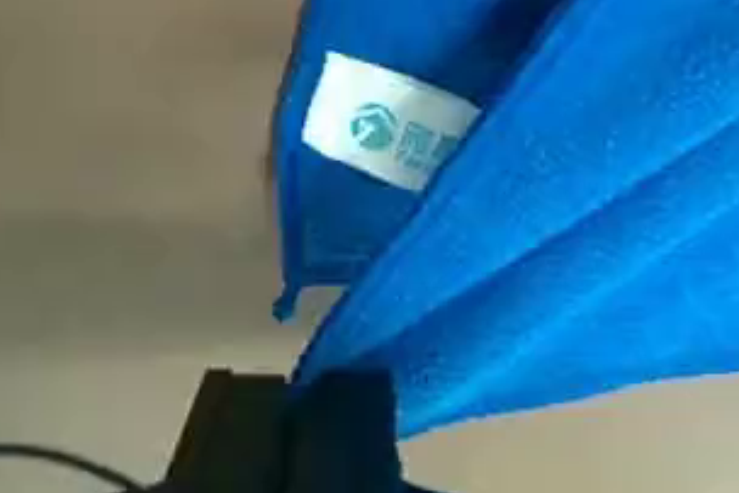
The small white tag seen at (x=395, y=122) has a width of 0.02m.
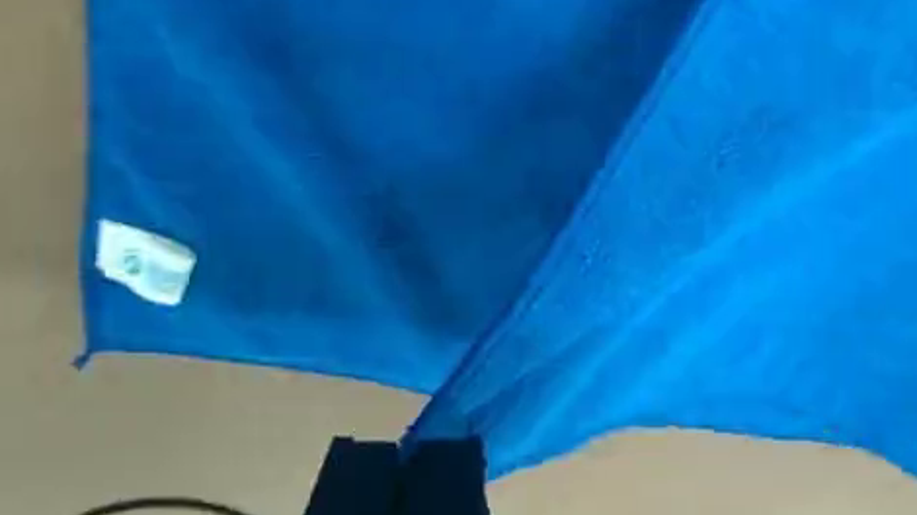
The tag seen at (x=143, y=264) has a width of 0.03m.
